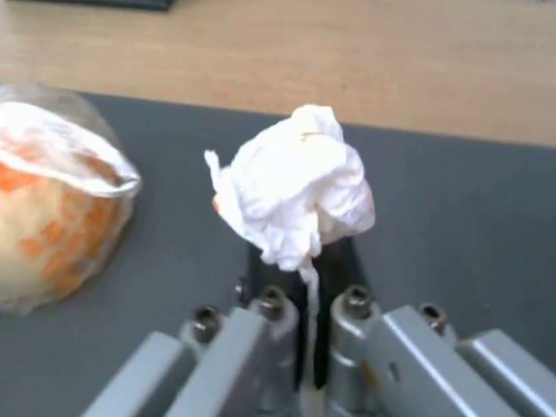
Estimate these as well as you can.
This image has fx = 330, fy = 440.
Which is the more distant of the point at (481,10) and the point at (51,53)?
[1] the point at (51,53)
[2] the point at (481,10)

2

Which one is closer up, the point at (80,252) or the point at (545,186)?
[1] the point at (545,186)
[2] the point at (80,252)

2

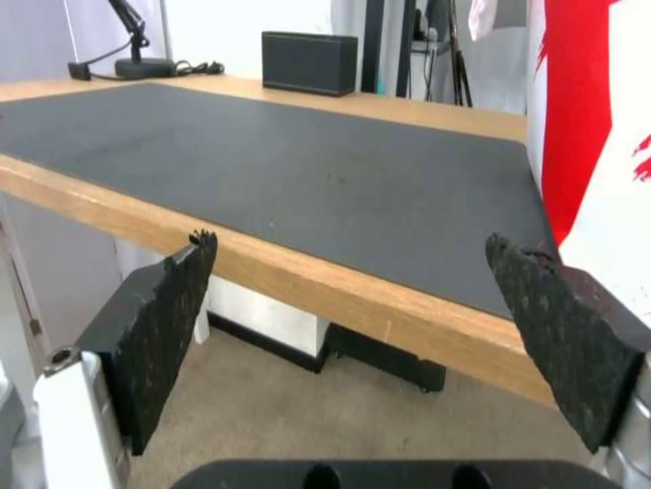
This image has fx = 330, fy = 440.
Which is the more distant of the point at (612,147) and the mat at (304,169)?
[1] the mat at (304,169)
[2] the point at (612,147)

1

Which one is closer up, the point at (487,367) or the point at (141,106)?
[1] the point at (487,367)
[2] the point at (141,106)

1

